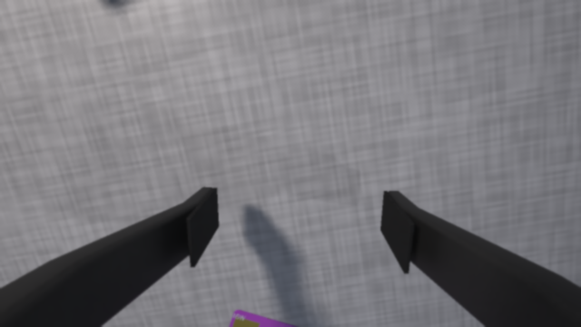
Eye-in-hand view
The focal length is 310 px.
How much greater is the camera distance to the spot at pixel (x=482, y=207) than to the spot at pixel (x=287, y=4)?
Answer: about 2.2 cm
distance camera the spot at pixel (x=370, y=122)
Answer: about 15.9 cm
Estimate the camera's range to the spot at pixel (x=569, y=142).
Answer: about 16.1 cm
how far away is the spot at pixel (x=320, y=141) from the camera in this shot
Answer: about 16.1 cm
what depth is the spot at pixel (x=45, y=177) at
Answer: about 16.6 cm
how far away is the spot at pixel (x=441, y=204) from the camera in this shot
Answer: about 16.9 cm
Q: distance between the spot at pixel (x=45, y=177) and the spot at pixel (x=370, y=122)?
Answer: about 17.7 cm
